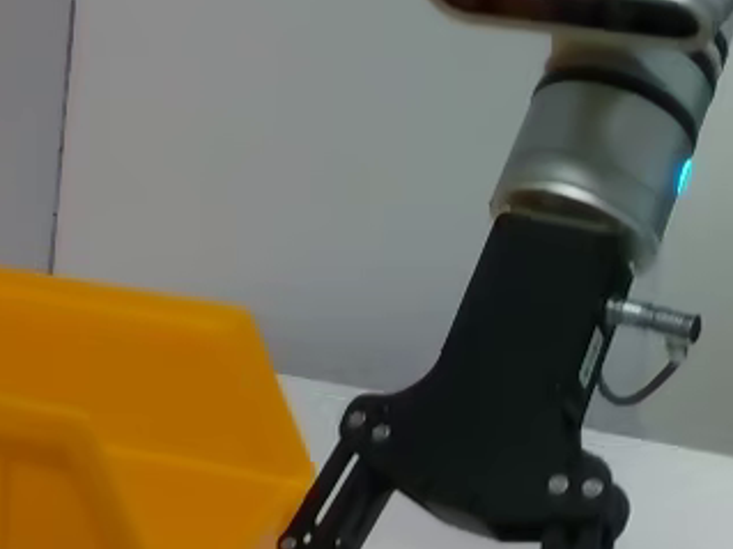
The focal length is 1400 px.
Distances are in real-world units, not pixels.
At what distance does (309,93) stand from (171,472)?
402mm

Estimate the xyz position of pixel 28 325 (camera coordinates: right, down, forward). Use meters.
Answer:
(-0.129, 0.019, 0.551)

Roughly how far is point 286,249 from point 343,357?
0.269 ft

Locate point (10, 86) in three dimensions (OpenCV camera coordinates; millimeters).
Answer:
(-207, -110, 825)

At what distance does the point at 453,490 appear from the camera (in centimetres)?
41.6

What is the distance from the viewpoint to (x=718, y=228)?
9.050 feet

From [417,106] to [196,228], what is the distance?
16.4cm

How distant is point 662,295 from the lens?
278.1 centimetres

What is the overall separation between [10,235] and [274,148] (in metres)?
0.17

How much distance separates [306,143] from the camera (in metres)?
0.91

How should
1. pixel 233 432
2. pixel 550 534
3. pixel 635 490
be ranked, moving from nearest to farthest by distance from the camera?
1. pixel 550 534
2. pixel 233 432
3. pixel 635 490

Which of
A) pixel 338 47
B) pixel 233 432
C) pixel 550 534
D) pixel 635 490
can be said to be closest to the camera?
pixel 550 534

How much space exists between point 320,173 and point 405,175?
55 millimetres

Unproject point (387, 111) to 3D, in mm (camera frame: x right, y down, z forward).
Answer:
(13, -106, 900)

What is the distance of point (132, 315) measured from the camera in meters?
0.54

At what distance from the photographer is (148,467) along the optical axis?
549mm

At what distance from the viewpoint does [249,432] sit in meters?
0.54

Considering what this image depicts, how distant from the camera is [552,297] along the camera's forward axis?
441mm

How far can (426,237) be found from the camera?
918 mm

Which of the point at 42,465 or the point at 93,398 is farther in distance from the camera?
the point at 93,398

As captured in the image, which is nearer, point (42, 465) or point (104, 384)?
point (42, 465)

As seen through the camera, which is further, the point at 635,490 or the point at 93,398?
the point at 635,490

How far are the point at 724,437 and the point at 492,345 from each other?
251.7cm
